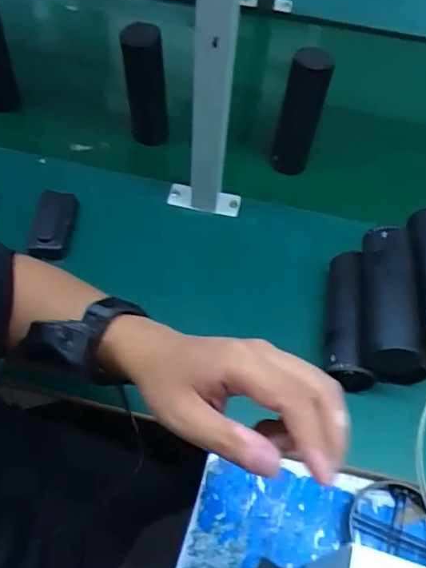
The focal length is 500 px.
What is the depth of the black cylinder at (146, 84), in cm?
69.1
